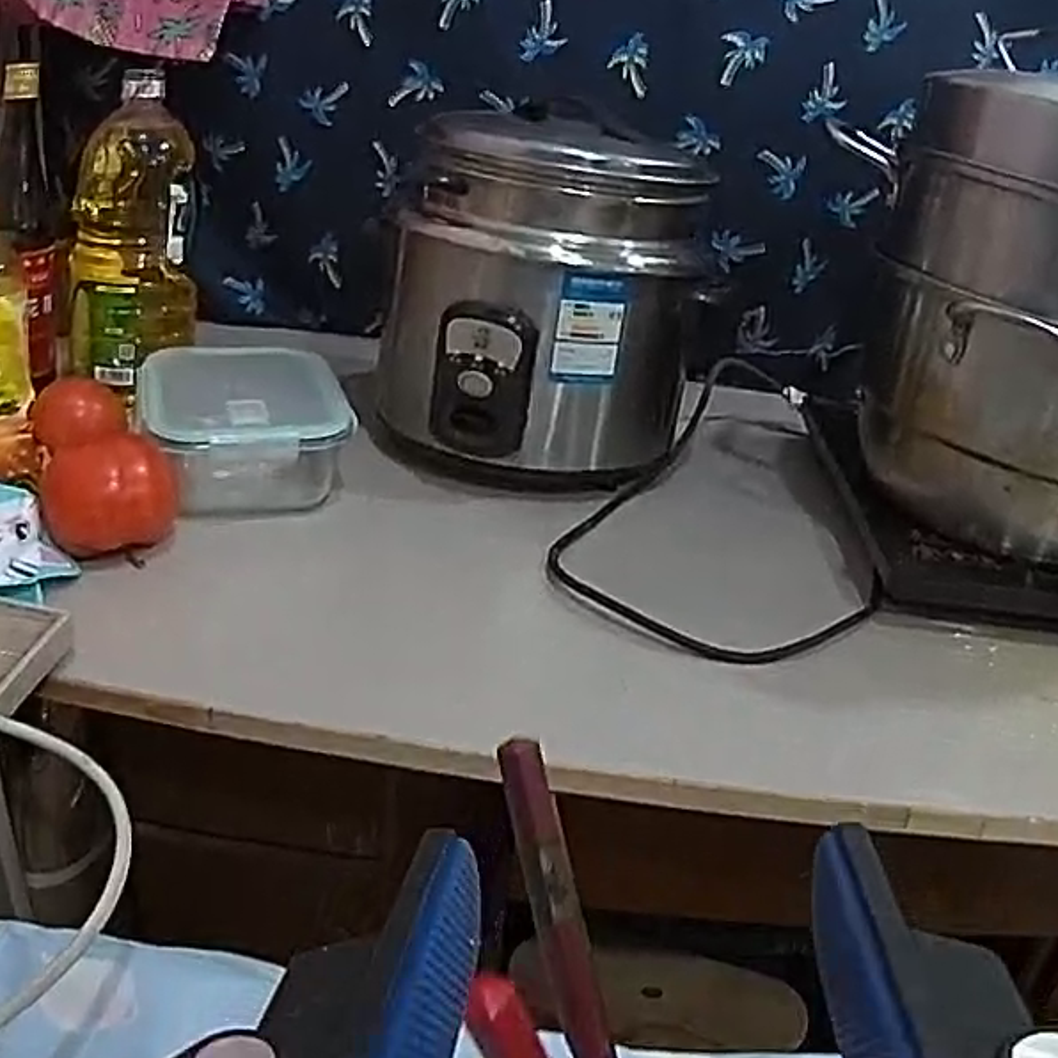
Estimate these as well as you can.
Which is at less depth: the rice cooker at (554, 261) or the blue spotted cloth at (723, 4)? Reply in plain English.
Weighing the rice cooker at (554, 261) against the blue spotted cloth at (723, 4) for camera distance, the nearer is the rice cooker.
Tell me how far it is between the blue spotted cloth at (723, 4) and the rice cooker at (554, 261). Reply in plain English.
The distance from the blue spotted cloth at (723, 4) to the rice cooker at (554, 261) is 366mm.
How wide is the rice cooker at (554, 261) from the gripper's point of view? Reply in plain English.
Measured across, the rice cooker at (554, 261) comes to 215mm.
